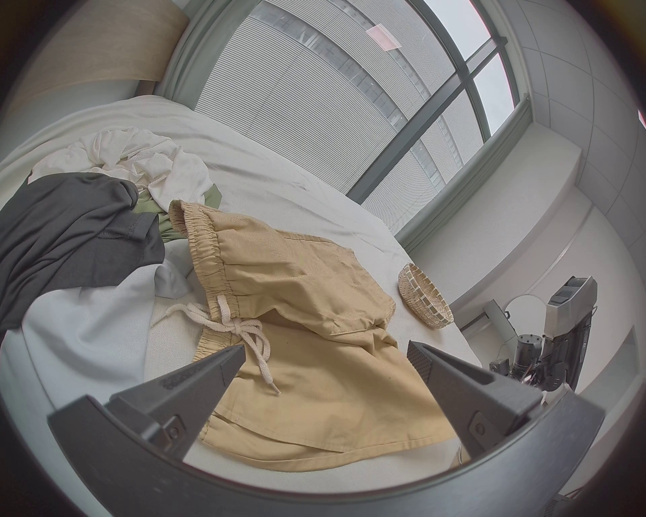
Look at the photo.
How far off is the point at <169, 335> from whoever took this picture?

About 5.0 inches.

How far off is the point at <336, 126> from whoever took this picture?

About 41.1 inches.

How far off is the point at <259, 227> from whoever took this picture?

About 7.8 inches.

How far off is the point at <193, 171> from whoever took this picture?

About 9.8 inches.

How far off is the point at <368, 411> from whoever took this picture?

About 7.6 inches.

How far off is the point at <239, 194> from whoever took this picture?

About 14.3 inches.

